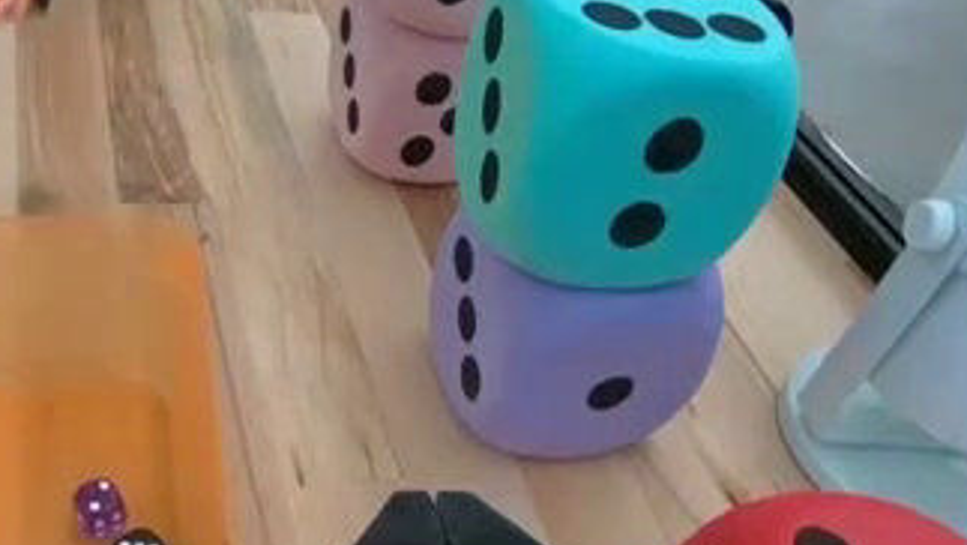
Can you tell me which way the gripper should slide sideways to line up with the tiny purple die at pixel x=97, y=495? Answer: left
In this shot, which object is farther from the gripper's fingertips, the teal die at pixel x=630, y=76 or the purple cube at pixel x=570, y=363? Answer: the purple cube
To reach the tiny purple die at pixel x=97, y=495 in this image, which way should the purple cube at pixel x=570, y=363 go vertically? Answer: down
